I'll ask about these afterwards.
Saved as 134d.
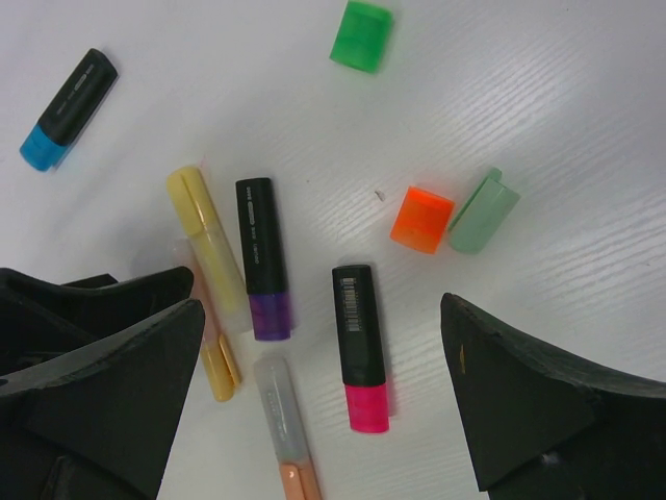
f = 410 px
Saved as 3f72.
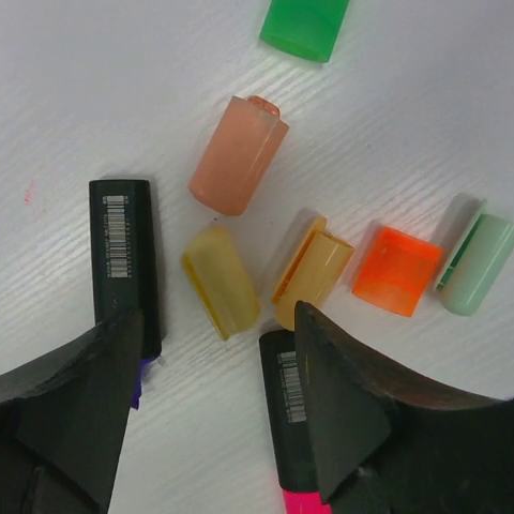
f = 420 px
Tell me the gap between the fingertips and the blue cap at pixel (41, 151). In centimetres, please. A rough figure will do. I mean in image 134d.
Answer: 28 centimeters
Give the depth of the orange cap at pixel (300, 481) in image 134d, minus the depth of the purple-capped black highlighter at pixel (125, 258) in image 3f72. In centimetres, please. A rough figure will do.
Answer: 11 centimeters
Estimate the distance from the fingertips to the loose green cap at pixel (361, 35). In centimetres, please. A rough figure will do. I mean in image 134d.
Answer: 15 centimeters
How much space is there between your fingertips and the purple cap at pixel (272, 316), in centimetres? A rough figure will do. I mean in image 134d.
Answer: 12 centimeters
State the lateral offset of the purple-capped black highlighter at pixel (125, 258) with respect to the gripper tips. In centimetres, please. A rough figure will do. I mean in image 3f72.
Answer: Left: 4 centimeters
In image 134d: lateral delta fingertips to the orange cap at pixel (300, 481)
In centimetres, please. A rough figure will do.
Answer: Left: 2 centimeters
